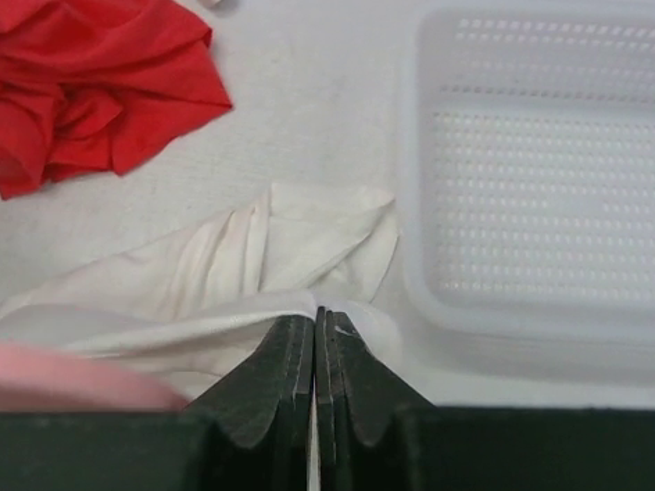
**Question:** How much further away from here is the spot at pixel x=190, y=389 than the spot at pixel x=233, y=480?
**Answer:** about 363 mm

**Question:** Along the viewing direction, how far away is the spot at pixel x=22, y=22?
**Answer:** about 400 mm

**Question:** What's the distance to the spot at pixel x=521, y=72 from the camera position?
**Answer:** about 490 mm

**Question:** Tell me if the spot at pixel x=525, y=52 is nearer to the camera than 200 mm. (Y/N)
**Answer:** N

